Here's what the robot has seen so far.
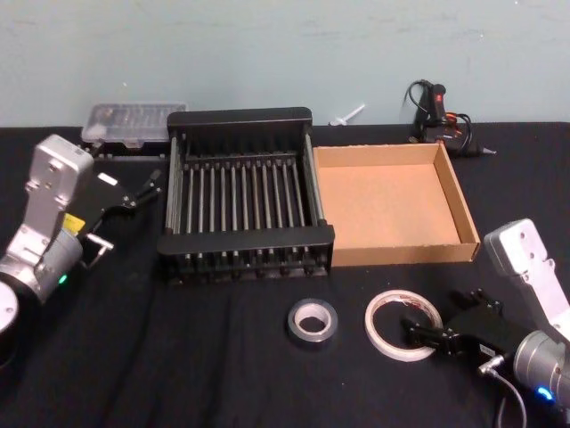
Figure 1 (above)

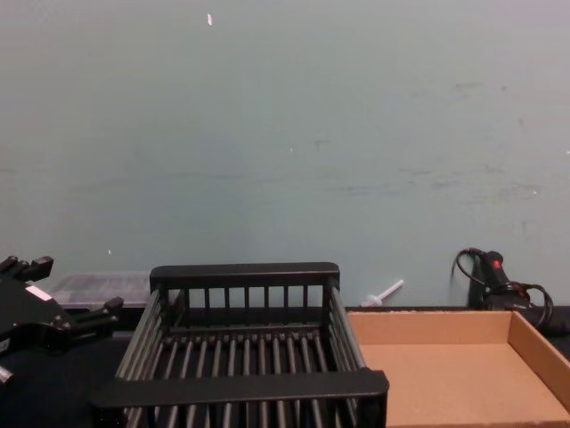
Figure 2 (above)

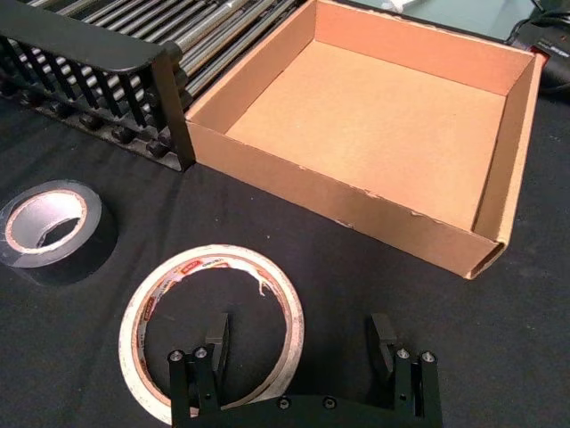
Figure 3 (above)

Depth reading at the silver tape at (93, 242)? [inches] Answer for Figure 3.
The picture puts the silver tape at (93, 242) at a depth of 7.5 in.

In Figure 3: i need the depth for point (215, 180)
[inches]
Looking through the camera, point (215, 180) is about 9.5 in away.

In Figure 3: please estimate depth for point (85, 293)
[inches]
The distance from the camera to point (85, 293) is 7.6 in.

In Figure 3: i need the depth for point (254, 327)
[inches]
Looking through the camera, point (254, 327) is about 7.3 in away.

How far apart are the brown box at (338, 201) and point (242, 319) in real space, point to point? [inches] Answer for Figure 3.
The estimated distance from point (242, 319) to the brown box at (338, 201) is 3.4 in.

